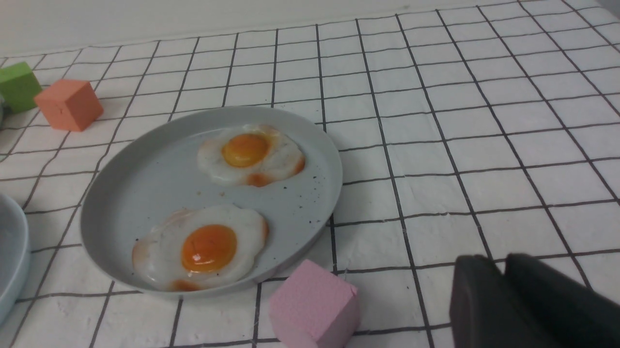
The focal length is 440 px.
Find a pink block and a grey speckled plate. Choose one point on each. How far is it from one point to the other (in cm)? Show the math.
Pink block: pixel (315, 305), depth ≈ 21.1 cm
Grey speckled plate: pixel (146, 183), depth ≈ 35.1 cm
Difference across the image ≈ 14.8 cm
Depth difference = 35.1 - 21.1 = 14.0 cm
Total distance = √(difference across the image² + depth difference²) = √(14.8² + 14.0²) = 20.4 cm
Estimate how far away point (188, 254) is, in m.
0.281
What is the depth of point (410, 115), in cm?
38.0
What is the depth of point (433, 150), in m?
0.344
